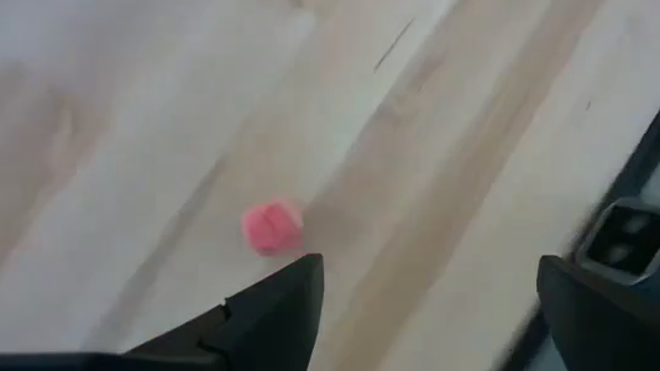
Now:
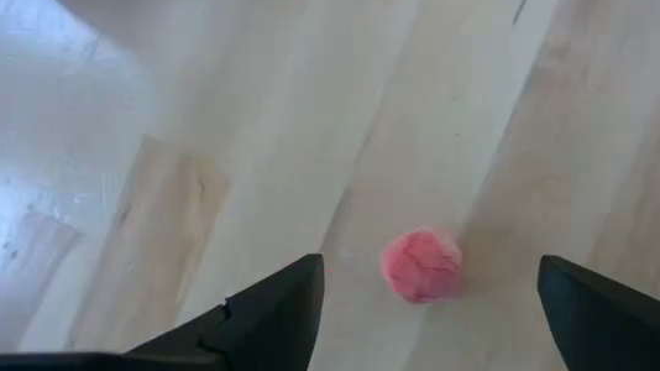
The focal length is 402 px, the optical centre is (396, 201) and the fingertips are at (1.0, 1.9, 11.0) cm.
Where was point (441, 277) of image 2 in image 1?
[287, 237]
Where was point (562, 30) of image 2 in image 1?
[404, 86]
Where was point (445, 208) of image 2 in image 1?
[299, 188]
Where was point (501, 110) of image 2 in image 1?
[353, 128]
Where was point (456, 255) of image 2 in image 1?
[299, 222]
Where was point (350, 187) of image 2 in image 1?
[225, 159]
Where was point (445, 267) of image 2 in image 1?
[290, 230]
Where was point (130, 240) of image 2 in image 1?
out of view
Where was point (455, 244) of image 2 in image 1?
[300, 214]
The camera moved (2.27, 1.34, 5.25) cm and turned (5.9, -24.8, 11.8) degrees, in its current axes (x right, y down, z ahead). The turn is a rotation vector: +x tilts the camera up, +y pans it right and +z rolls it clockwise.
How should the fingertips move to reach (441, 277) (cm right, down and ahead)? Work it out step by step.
Same point in image 1: (287, 237)
Lens distortion: small
Without the rotation = (287, 237) rotated by (-5.9, 24.8, -11.8) degrees = (477, 282)
Disparity in x = 477 - 441 = 36 px
Pixels from centre = 477 - 396 = 81 px
Depth = (focal length · move right - pixels from centre · move ahead) / disparity = (402 · 2.27 - 81 · 5.25) / 36 = (912.54 - 425.25) / 36 = 487.29 / 36 = 13.5 cm
Right of the camera = (x - centre x) · depth / focal length = (441 - 396) · 13.5 / 402 = 1.5 cm
Down from the camera = (y - centre y) · depth / focal length = (277 - 201) · 13.5 / 402 = 2.6 cm
From the fingertips = (right, down, depth) - fingertips = (1.5, 2.6, 13.5) - (1.0, 1.9, 11.0) = (0.5, 0.7, 2.5) cm
If I closed now, would that point be between the fingertips? no
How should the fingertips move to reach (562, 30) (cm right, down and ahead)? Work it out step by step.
Same point in image 1: (404, 86)
Lens distortion: small
Without the rotation = (404, 86) rotated by (-5.9, 24.8, -11.8) degrees = (565, 103)
Disparity in y = 103 - 30 = 73 px
Pixels from centre = 103 - 201 = -98 px
Depth = (focal length · move down - pixels from centre · move ahead) / disparity = (402 · 1.34 - (-98) · 5.25) / 73 = (538.68 - (-514.5)) / 73 = 1053.18 / 73 = 14.4 cm
Right of the camera = (x - centre x) · depth / focal length = (562 - 396) · 14.4 / 402 = 5.9 cm
Down from the camera = (y - centre y) · depth / focal length = (30 - 201) · 14.4 / 402 = -6.1 cm
From the fingertips = (right, down, depth) - fingertips = (5.9, -6.1, 14.4) - (1.0, 1.9, 11.0) = (4.9, -8.0, 3.4) cm
If I closed now, would that point be between the fingertips? no
